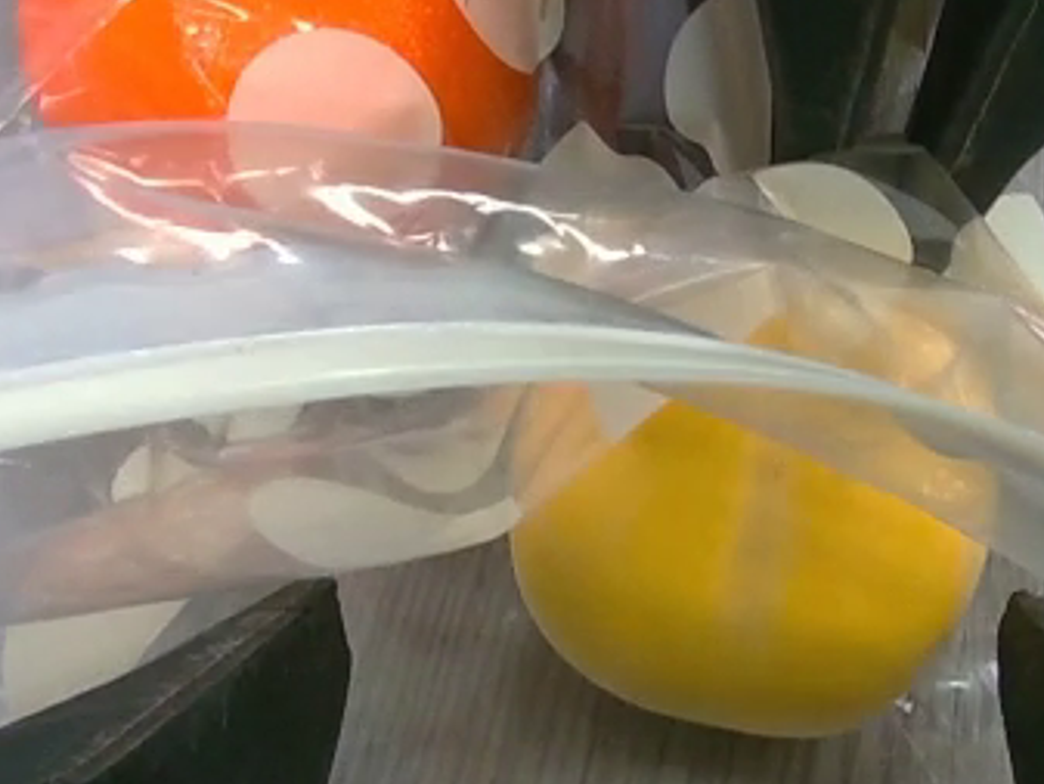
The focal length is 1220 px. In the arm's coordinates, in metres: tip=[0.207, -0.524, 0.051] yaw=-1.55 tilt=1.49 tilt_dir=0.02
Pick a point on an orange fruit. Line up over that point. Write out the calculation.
Orange fruit: pixel (732, 584)
Going straight down, the gripper lands at: (670, 611)
Offset right in the image ≈ 0.007 m
Offset up in the image ≈ -0.005 m (measured parallel to the ground, though from here the point appears above the landing spot)
Image right, in the arm's axes = (cos(yaw), sin(yaw)) = (cos(-1.55), sin(-1.55)) = (0.021, -1.000)
Image up, in the arm's axes = (-sin(yaw), cos(yaw)) = (1.000, 0.021)
Move = offset right · image right + offset up · image up = 0.007 · (0.021, -1.000) + (-0.005) · (1.000, 0.021) = (-0.005, -0.007) m
Goal = tip + move = (0.207, -0.524) + (-0.005, -0.007) = (0.202, -0.531) m
Length of the move = √((-0.005)² + (-0.007)²) = 0.009 m
Lined up before moving (within 0.02 m)? 0.009 < 0.02, so yes
